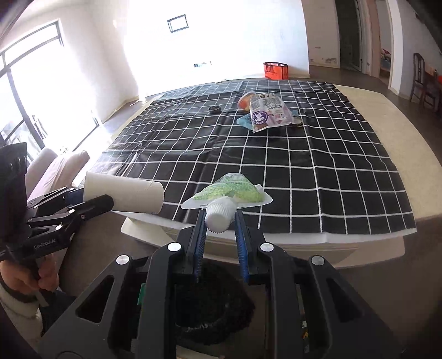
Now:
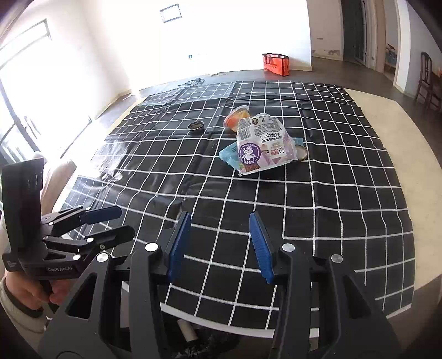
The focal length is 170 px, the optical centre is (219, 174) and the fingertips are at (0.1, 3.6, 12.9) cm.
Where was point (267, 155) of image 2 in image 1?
[272, 117]
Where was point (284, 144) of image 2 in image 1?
[284, 111]
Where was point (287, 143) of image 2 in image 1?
[286, 111]
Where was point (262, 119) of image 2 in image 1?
[267, 95]
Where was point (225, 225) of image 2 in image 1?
[246, 161]
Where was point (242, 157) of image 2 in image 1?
[254, 120]
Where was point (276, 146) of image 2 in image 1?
[278, 112]
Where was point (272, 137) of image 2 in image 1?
[275, 106]
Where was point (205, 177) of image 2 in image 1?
[227, 137]
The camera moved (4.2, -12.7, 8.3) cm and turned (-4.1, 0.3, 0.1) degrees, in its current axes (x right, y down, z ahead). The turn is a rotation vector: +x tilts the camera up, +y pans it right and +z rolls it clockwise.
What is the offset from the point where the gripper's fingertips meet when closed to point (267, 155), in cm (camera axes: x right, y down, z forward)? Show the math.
In image 1: (272, 117)
Lens distortion: too large to triangulate
Depth ≈ 27.5 cm
Right of the camera ≈ 8.0 cm
Down from the camera ≈ -3.2 cm
Offset = (right, down, depth) − fingertips = (8.0, -3.2, 27.5) − (0.1, 3.6, 12.9) = (7.9, -6.8, 14.6) cm
Between the fingers? no
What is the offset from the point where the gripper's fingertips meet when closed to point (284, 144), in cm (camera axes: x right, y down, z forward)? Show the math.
In image 1: (284, 111)
Lens distortion: too large to triangulate
Depth ≈ 27.9 cm
Right of the camera ≈ 11.3 cm
Down from the camera ≈ -5.3 cm
Offset = (right, down, depth) − fingertips = (11.3, -5.3, 27.9) − (0.1, 3.6, 12.9) = (11.2, -8.9, 15.0) cm
Between the fingers? no
